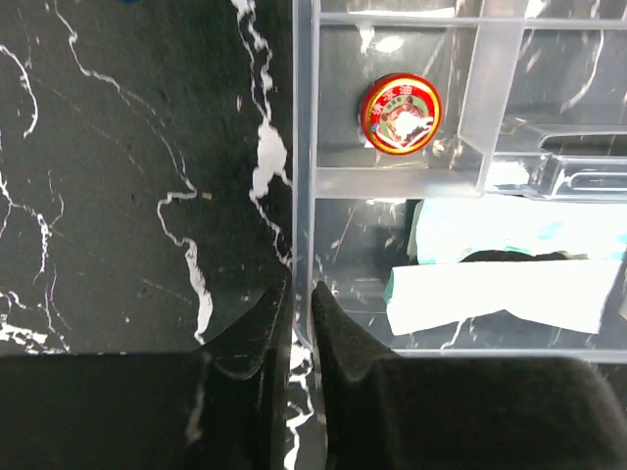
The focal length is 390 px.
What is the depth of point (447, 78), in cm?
12.8
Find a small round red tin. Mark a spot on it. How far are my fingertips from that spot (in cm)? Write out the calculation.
Where the fingertips would meet: at (301, 286), depth ≈ 14.9 cm
Small round red tin: at (402, 108), depth ≈ 12.3 cm
Forward = object depth - fingertip depth = 12.3 - 14.9 = -2.6 cm
Right of the fingertips ≈ 3.2 cm
Down from the fingertips ≈ -6.0 cm
Total distance = √(forward² + right² + down²) = √((-2.6)² + 3.2² + (-6.0)²) = 7.3 cm
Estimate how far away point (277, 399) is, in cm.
7.4
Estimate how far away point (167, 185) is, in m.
0.144
